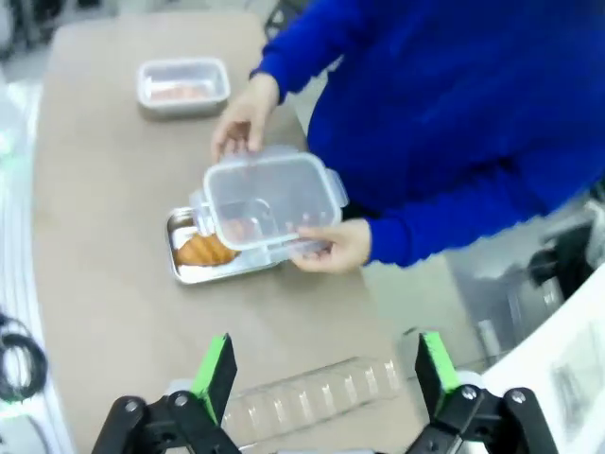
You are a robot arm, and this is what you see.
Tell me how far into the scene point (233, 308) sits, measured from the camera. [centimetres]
56 cm.

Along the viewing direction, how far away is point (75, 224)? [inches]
21 in.

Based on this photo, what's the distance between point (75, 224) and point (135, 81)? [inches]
14 in.

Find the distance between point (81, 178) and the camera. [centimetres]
55 cm.

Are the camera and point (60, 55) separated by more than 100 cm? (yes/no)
No.

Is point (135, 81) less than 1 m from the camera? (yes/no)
Yes.

